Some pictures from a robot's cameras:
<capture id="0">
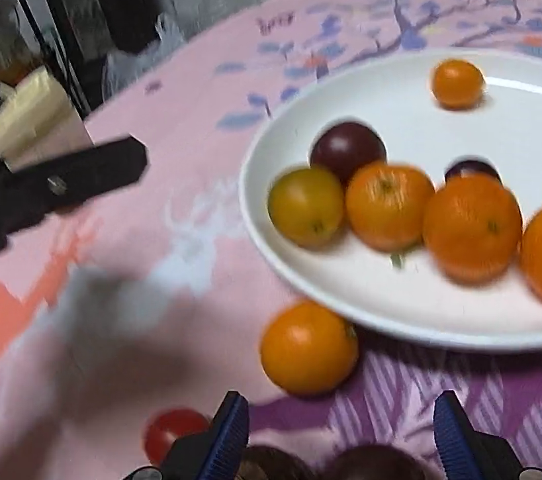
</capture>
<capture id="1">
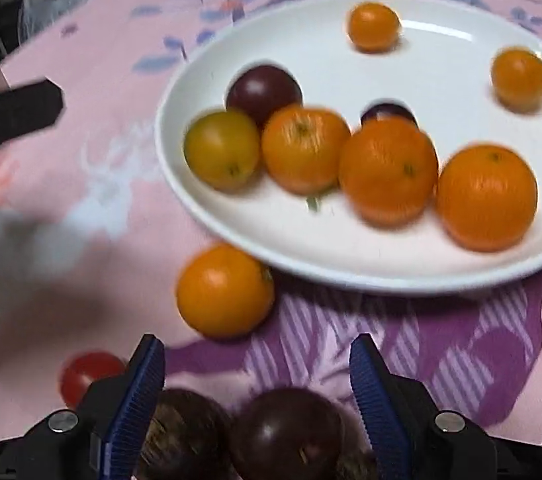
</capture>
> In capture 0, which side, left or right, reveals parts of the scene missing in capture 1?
Left
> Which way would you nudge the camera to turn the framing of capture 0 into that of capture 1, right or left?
Right
